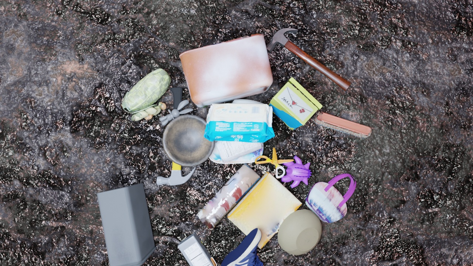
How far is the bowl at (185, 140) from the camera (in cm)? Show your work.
Edges: (188, 114), (188, 166)
Physical span across the view ≈ 16.4 cm
Span in the image = 166 - 114 = 52 px
Focal length ≈ 340 px
Distance from the camera = focal length * physical span / span in the image = 340 * 16.4 / 52 = 107.2 cm
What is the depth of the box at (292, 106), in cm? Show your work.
Edges: (279, 90), (308, 119)
Physical span across the view ≈ 12.6 cm
Span in the image = sqrt((308 - 279)^2 + (119 - 90)^2) = 41 px
Distance from the camera = focal length * physical span / span in the image = 340 * 12.6 / 41 = 104.5 cm
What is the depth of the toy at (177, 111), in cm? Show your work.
Edges: (159, 119), (188, 103)
Physical span across the view ≈ 10.8 cm
Span in the image = sqrt((188 - 159)^2 + (119 - 103)^2) = 33 px
Distance from the camera = focal length * physical span / span in the image = 340 * 10.8 / 33 = 111.3 cm
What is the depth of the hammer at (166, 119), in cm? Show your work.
Edges: (180, 87), (175, 185)
Physical span across the view ≈ 32.2 cm
Span in the image = sqrt((180 - 175)^2 + (185 - 87)^2) = 98 px
Distance from the camera = focal length * physical span / span in the image = 340 * 32.2 / 98 = 111.7 cm
